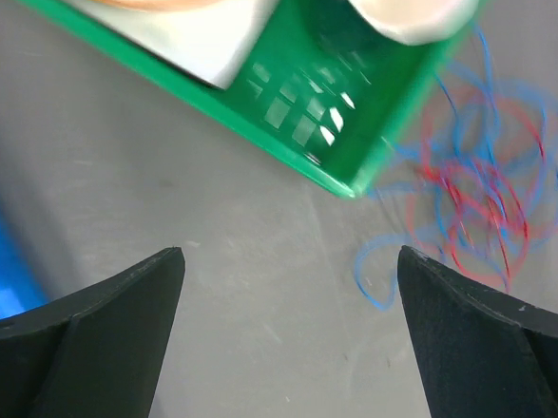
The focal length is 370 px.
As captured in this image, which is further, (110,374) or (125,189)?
(125,189)

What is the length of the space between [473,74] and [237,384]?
1.190 ft

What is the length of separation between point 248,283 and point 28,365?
0.28m

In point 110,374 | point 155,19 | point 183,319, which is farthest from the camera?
point 183,319

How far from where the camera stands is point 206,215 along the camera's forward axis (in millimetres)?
316

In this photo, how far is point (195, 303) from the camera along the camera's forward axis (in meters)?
0.33

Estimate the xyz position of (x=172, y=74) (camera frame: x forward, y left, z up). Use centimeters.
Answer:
(23.1, 6.6, 8.3)

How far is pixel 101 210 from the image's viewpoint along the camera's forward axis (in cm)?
30.0

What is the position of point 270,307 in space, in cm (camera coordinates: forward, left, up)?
(34.3, 0.8, -9.1)

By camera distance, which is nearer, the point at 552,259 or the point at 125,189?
the point at 125,189

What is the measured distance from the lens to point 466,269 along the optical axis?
37.2 centimetres

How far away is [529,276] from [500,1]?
0.902 ft

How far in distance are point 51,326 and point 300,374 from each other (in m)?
0.33

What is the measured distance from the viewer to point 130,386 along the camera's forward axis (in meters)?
0.10

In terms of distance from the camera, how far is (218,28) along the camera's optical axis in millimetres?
267

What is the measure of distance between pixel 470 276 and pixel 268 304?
0.21m

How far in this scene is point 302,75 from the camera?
0.30 meters

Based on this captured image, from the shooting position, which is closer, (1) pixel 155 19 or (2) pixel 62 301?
(2) pixel 62 301

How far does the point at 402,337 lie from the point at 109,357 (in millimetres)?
343

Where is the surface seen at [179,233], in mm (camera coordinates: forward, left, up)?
(315, 84, -20)

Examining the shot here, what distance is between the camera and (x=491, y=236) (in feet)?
1.21

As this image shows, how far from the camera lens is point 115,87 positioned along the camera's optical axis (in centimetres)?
28.4

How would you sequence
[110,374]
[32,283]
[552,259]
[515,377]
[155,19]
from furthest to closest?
[552,259], [32,283], [155,19], [110,374], [515,377]
